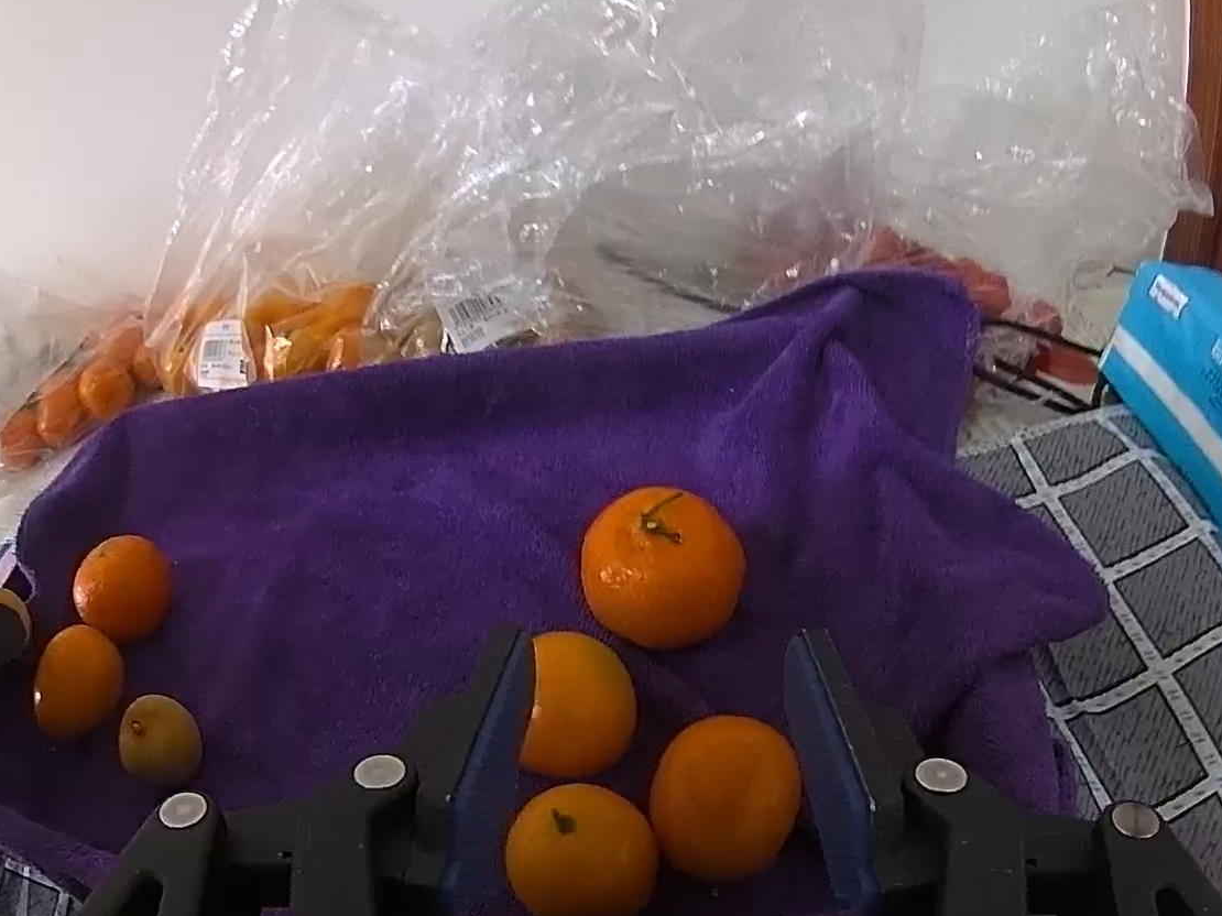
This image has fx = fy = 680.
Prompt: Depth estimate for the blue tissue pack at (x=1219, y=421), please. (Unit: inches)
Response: approximately 6.8 in

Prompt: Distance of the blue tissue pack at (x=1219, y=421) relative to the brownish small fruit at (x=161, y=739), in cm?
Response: approximately 34.1 cm

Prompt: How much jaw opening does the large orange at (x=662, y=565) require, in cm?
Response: approximately 4.1 cm

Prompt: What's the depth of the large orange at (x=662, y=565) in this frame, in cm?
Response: approximately 16.1 cm

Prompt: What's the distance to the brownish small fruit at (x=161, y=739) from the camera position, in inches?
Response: approximately 5.4 in

